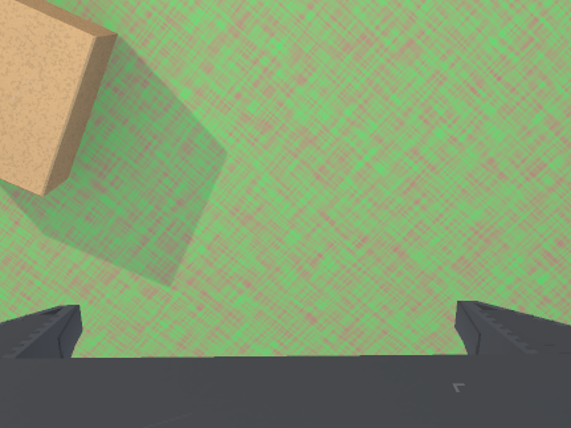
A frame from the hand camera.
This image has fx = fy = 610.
**Is pixel (x=323, y=121) more in the foreground than the box at (x=7, y=82)?**
No

**hey which is further back, pixel (x=57, y=68) or pixel (x=145, y=327)
Answer in a sentence.**
Pixel (x=145, y=327) is further away.

**Roughly how far is the box at (x=7, y=82) from pixel (x=57, y=68) in the actual scene? Report lengths in inches. Tell me briefly.**
Around 0.8 inches.

**Could you estimate how far pixel (x=151, y=33) is from the camera? Report lengths in inches. Answer in a sentence.**
It's about 9.5 inches away.

**What's the as-the-crow-flies distance from pixel (x=145, y=327) to pixel (x=357, y=198)? Report lengths in inches. Answer in a sentence.**
The distance is about 4.5 inches.

**Tell me the distance from the camera to pixel (x=382, y=188). Report lengths in inches. Answer in a sentence.**
It's about 10.2 inches away.

**Estimate how far from the lens pixel (x=73, y=278) is. Report lengths in inches. Tell me briefly.**
Maybe 10.8 inches.

